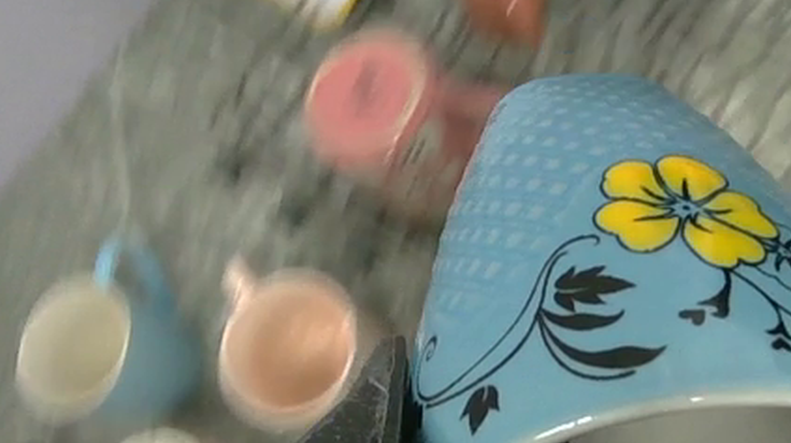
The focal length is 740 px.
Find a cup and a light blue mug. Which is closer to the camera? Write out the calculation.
Cup: pixel (107, 348), depth ≈ 49.2 cm
Light blue mug: pixel (644, 305), depth ≈ 9.1 cm
Comparison: 9.1 < 49.2
Closer: light blue mug
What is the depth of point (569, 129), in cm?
13.8
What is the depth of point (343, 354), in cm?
48.6
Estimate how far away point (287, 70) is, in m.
0.58
